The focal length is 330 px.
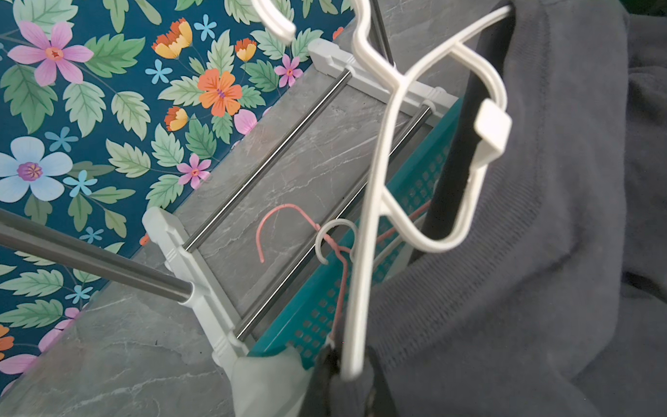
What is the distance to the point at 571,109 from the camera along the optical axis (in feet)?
0.443

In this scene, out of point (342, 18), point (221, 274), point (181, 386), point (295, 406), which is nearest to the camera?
point (295, 406)

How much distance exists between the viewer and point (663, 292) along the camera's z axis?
161 millimetres

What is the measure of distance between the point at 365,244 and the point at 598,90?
0.138 metres

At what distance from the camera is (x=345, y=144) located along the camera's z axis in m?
0.496

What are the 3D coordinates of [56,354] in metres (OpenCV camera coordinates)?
(-0.417, 0.203, 0.538)

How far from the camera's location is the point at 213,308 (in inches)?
15.97

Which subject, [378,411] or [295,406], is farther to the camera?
[295,406]

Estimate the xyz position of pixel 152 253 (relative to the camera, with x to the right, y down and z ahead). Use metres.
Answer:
(-0.291, 0.066, 0.555)

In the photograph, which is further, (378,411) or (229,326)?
(229,326)

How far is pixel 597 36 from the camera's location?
0.146 m

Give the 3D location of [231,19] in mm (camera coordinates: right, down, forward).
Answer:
(-163, -286, 513)

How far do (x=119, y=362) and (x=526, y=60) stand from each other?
570mm

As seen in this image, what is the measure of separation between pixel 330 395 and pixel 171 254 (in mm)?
448

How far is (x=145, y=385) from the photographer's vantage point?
448 mm

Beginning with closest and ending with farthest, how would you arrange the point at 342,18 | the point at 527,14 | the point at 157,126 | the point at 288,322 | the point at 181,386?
1. the point at 527,14
2. the point at 288,322
3. the point at 181,386
4. the point at 157,126
5. the point at 342,18

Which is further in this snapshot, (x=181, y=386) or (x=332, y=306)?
(x=181, y=386)

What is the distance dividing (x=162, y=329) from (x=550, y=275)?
49.3cm

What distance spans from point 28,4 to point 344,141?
402mm

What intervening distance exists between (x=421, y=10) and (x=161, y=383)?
67.5cm

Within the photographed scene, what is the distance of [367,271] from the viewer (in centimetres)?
9.1

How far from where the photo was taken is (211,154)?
23.48 inches

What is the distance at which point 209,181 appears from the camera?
579 mm
